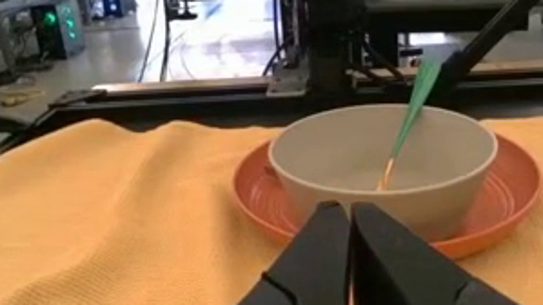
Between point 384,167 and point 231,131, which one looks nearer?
point 384,167

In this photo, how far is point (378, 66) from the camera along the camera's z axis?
2.786 feet

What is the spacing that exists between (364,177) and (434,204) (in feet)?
0.447

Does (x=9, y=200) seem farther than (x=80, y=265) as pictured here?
Yes

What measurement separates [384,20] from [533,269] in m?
0.802

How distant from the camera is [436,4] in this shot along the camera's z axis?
3.502ft

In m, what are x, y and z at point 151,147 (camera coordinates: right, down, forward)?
(-0.125, -0.005, 0.621)

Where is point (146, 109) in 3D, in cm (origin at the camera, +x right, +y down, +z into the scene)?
(-16.7, -5.8, 79.5)

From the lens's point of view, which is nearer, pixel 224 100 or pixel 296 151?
pixel 296 151

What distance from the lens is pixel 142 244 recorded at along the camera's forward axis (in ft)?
1.536

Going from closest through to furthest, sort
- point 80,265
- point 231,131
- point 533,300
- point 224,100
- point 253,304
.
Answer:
1. point 253,304
2. point 533,300
3. point 80,265
4. point 231,131
5. point 224,100

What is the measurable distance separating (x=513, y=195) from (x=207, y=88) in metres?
0.504

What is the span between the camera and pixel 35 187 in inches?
22.85

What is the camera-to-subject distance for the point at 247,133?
67.8 centimetres

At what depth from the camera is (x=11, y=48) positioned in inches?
190.66

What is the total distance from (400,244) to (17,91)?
441.0 cm

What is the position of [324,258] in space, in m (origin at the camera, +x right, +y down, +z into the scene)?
(0.007, 0.014, 0.081)

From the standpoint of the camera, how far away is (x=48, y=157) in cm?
62.9

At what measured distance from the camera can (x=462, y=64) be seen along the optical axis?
2.431 ft

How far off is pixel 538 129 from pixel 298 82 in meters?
0.321

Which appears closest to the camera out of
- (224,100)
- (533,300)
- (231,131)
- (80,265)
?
(533,300)

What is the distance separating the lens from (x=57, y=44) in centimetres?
505.0

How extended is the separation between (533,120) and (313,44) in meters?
0.277
